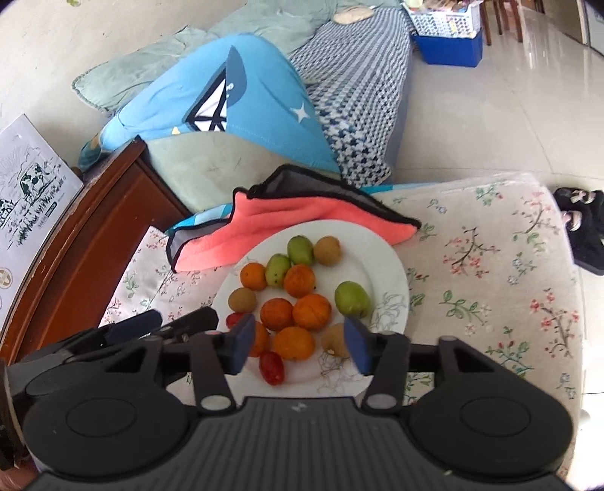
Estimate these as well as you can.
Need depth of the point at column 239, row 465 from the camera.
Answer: about 0.04 m
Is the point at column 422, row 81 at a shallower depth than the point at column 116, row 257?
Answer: no
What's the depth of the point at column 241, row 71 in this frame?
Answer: about 0.26 m
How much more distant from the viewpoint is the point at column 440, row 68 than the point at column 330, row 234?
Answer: about 0.88 m
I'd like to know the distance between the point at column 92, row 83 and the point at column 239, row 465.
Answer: about 0.90 m
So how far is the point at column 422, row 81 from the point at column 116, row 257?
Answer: about 1.50 m
